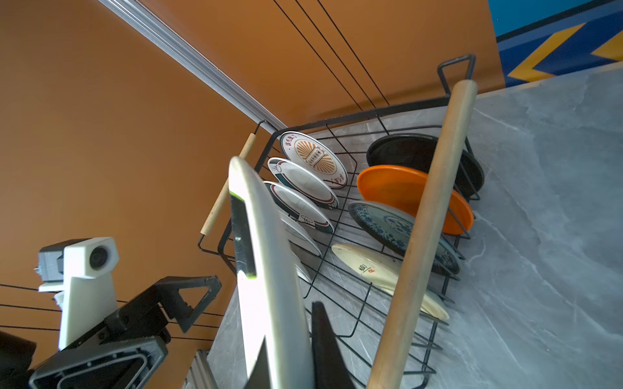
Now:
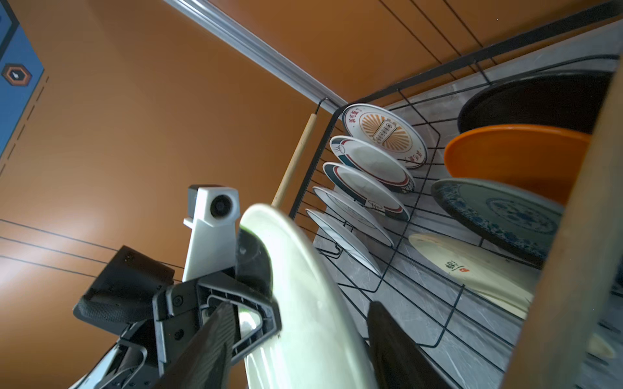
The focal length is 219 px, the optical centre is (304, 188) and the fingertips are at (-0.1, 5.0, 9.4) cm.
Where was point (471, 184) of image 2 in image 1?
[373, 207]
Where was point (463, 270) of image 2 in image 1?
[370, 271]
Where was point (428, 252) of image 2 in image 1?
[346, 258]
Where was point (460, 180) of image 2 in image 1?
[366, 203]
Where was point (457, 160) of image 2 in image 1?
[365, 187]
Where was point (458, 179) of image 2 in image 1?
[365, 202]
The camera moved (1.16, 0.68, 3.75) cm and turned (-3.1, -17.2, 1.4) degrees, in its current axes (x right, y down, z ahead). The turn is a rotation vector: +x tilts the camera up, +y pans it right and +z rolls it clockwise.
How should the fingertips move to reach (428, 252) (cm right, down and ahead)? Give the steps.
In image 1: (346, 258)
Lens distortion: small
With the camera's turn undone = (346, 258) rotated by (3.1, 17.2, -1.4) degrees = (421, 250)
Disparity in x = 421 − 428 = -7 px, too small to triangulate
Estimated depth ≈ 27.4 cm
Right of the camera ≈ 15.6 cm
Down from the camera ≈ 7.5 cm
Offset = (right, down, depth) − fingertips = (15.6, 7.5, 27.4) − (-0.1, 5.0, 9.4) = (15.7, 2.5, 18.0) cm
Would closing now pinch that exact spot? no
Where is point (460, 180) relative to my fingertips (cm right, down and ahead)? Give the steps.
In image 1: (366, 203)
Lens distortion: small
With the camera's turn undone = (366, 203) rotated by (3.1, 17.2, -1.4) degrees = (446, 190)
Disparity in x = 446 − 460 = -14 px
Pixels from centre = 446 − 304 = 142 px
Depth = (focal length × move right − pixels from centre × move ahead) ÷ disparity = (219 × 1.16 − 142 × 3.75) ÷ (-14) = (254.04 − 532.5) ÷ (-14) = -278.46 ÷ (-14) = 19.9 cm
Right of the camera = (x − centre x) × depth ÷ focal length = (460 − 304) × 19.9 ÷ 219 = 14.2 cm
Down from the camera = (y − centre y) × depth ÷ focal length = (180 − 188) × 19.9 ÷ 219 = -0.7 cm
Offset = (right, down, depth) − fingertips = (14.2, -0.7, 19.9) − (-0.1, 5.0, 9.4) = (14.3, -5.7, 10.5) cm
Would closing now pinch that exact spot? no
